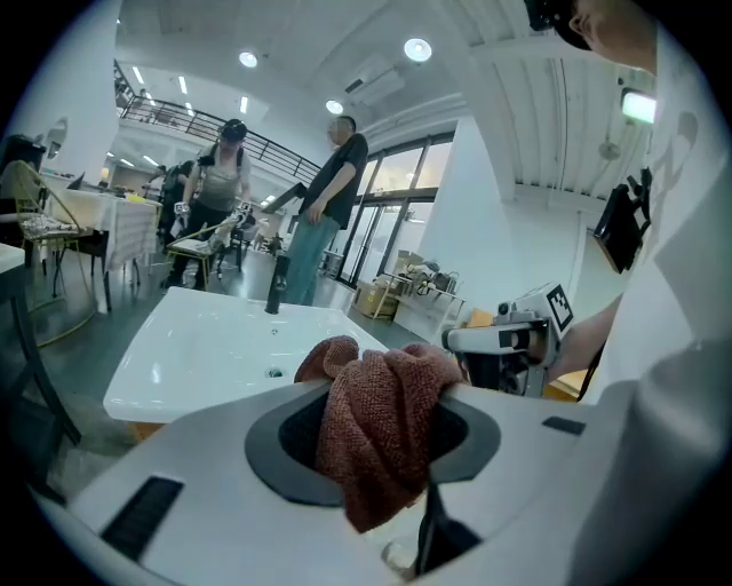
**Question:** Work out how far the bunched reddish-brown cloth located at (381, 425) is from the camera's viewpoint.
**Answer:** 7.6 centimeters.

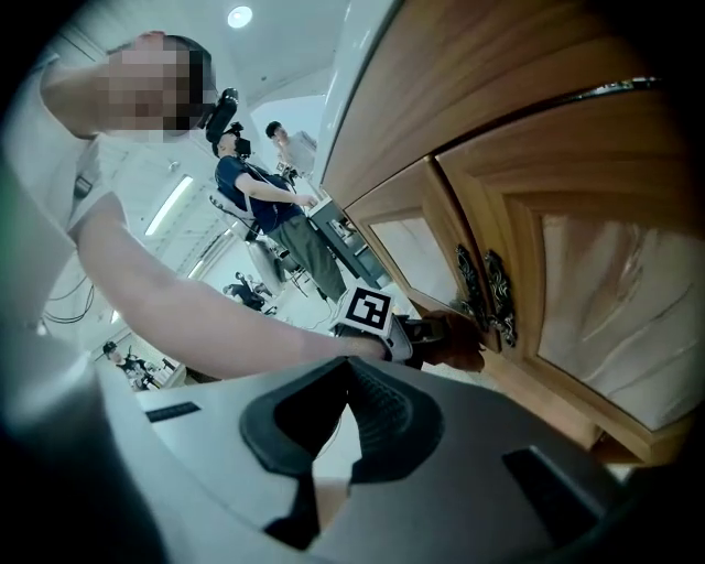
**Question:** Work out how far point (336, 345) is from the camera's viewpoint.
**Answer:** 19.7 centimeters.

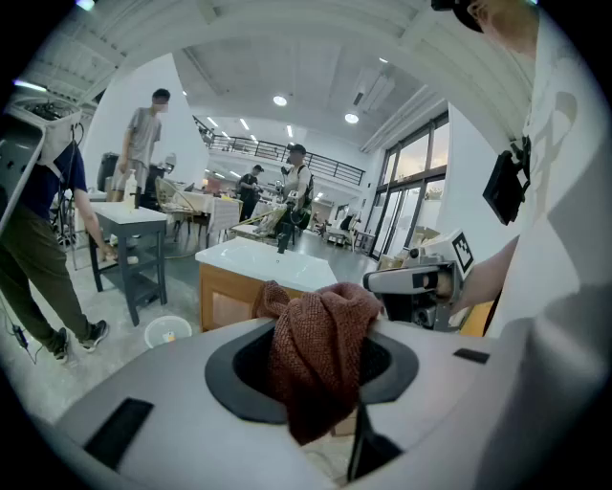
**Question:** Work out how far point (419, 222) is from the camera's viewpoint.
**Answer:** 285.5 centimeters.

